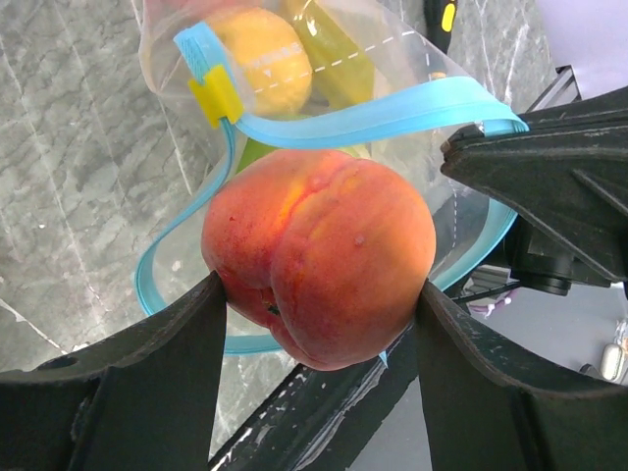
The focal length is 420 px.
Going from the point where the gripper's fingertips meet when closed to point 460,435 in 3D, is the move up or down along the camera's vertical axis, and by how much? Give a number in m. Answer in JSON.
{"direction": "down", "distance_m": 0.024}

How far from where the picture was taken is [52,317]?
0.267 metres

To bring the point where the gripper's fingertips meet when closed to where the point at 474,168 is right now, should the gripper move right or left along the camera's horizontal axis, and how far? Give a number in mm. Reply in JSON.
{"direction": "right", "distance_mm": 44}

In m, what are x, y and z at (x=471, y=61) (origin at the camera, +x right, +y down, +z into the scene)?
(0.169, -0.187, 0.442)

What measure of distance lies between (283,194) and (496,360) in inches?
2.87

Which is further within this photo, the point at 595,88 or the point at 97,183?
the point at 595,88

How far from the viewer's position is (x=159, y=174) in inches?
11.49

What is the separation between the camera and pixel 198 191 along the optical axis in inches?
11.88

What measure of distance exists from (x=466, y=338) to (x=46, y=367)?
0.082 meters

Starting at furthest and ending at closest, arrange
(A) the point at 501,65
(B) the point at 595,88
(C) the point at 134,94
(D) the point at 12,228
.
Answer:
(B) the point at 595,88
(A) the point at 501,65
(C) the point at 134,94
(D) the point at 12,228

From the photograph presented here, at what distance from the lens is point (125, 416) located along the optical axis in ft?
0.241

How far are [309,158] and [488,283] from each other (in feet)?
1.178

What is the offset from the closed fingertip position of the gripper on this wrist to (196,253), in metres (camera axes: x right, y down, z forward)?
(-0.088, -0.005, 0.160)

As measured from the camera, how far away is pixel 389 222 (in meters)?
0.120

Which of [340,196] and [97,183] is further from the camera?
[97,183]

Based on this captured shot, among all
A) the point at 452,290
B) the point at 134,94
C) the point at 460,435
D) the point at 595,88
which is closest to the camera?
the point at 460,435

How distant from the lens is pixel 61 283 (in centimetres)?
26.8

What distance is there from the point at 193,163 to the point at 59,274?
0.109m

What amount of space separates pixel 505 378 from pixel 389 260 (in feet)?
0.182

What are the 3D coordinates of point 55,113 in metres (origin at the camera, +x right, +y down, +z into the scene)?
(-0.152, -0.072, 0.259)

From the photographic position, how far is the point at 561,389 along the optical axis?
0.184ft

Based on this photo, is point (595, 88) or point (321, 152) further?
point (595, 88)

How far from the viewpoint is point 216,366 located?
0.124m

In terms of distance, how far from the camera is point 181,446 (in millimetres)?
98

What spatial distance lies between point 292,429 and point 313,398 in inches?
1.18

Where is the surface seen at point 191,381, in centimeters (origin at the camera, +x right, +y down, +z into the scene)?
(-2.9, 3.5, 10.4)

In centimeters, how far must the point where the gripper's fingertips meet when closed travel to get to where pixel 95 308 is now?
19.6
